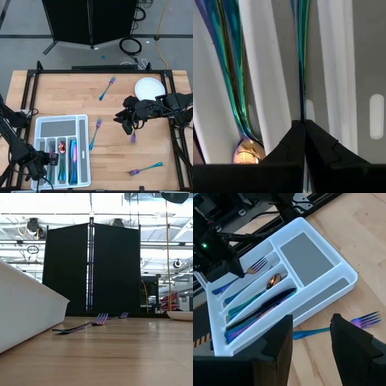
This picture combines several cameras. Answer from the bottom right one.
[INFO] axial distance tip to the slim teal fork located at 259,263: 42.9 cm
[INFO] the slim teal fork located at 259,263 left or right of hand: Left
